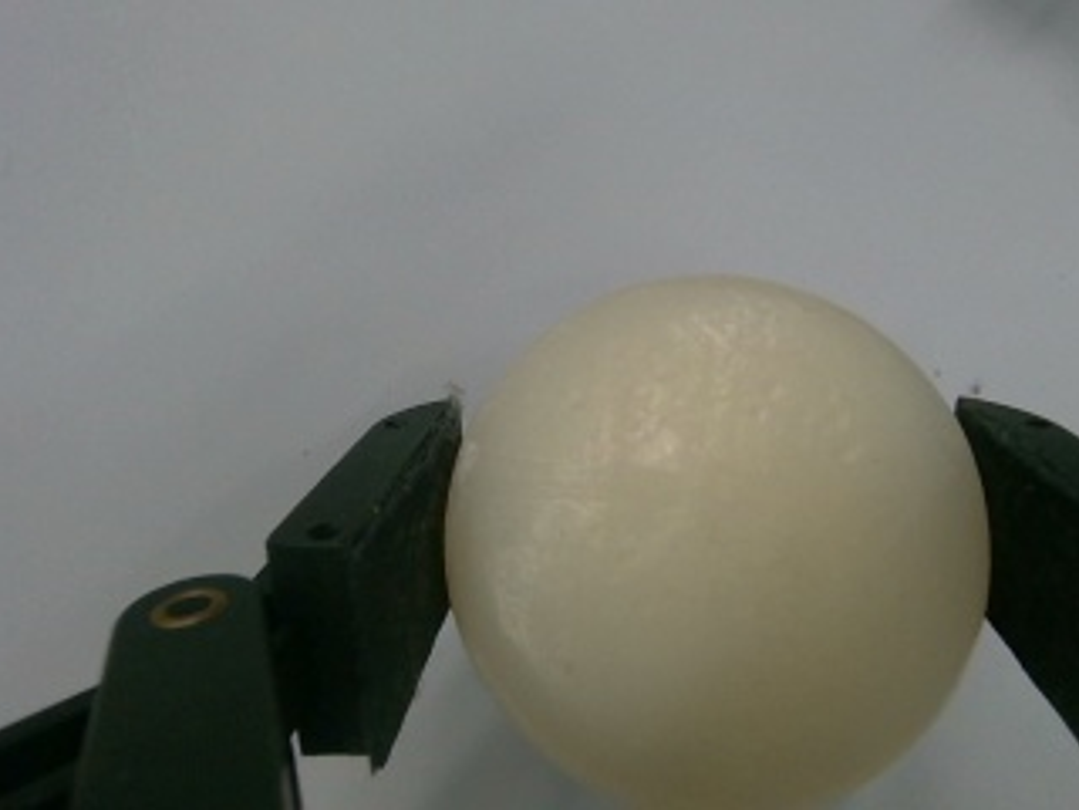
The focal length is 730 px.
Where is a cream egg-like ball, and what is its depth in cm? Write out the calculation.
Location: (719, 531)
Opposite edges: (446, 543), (986, 543)
Apparent size = 986 - 446 = 540 px
Physical size ≈ 6.1 cm
Depth = focal length * physical size / apparent size = 730 * 6.1 / 540 = 8.2 cm
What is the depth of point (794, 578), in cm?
7.5
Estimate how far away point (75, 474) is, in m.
0.145
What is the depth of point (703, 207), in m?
0.177
